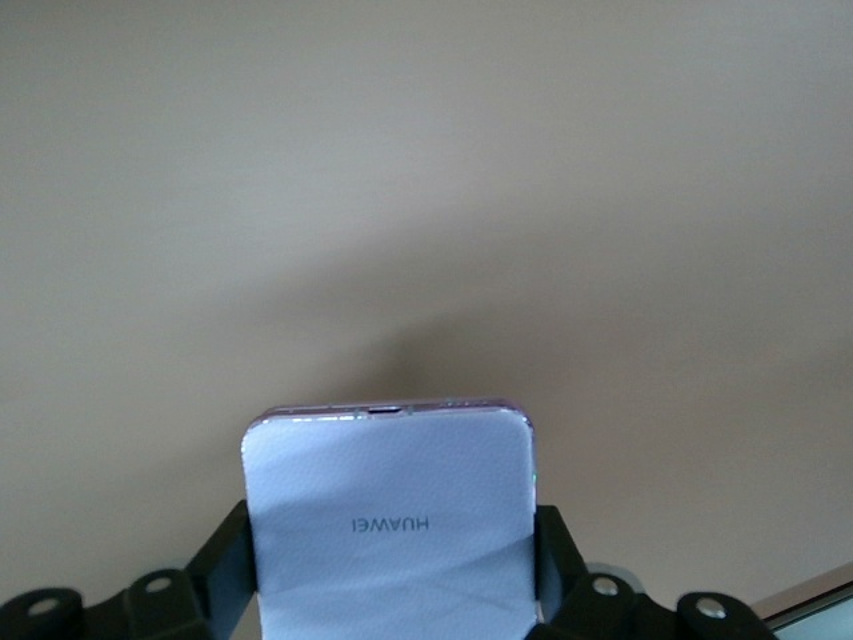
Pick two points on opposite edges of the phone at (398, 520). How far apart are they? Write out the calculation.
Physical size ≈ 7.6 cm
Opposite edges: (251, 522), (534, 519)
Size in the image = √((534 − 251)² + (522 − 519)²) = 283 px
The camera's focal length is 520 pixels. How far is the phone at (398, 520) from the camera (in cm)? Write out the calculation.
Depth = focal length × physical size / size in the image = 520 × 7.6 / 283 = 14.0 cm
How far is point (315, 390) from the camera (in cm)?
30.7
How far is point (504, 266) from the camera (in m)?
0.31
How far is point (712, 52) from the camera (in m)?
0.30
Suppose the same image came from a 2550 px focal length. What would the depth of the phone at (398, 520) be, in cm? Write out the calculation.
Depth = focal length × physical size / size in the image = 2550 × 7.6 / 283 = 68.5 cm
